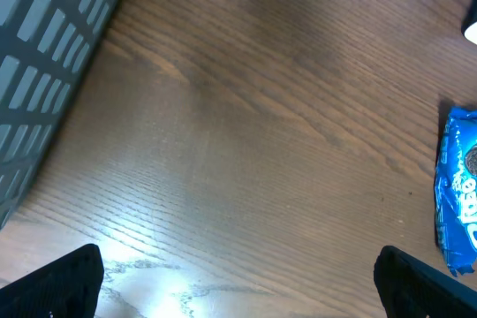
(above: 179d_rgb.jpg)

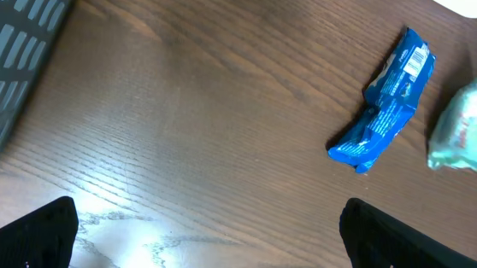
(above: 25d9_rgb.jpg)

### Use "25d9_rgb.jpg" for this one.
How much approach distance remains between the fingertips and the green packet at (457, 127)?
Approximately 221 millimetres.

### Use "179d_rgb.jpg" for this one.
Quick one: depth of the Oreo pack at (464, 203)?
It's about 337 millimetres away.

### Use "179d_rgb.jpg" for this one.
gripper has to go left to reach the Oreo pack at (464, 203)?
No

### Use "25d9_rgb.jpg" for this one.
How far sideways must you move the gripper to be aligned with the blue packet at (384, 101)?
For the blue packet at (384, 101): 194 millimetres to the right.

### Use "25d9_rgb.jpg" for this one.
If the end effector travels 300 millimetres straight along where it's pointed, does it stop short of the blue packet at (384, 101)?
No

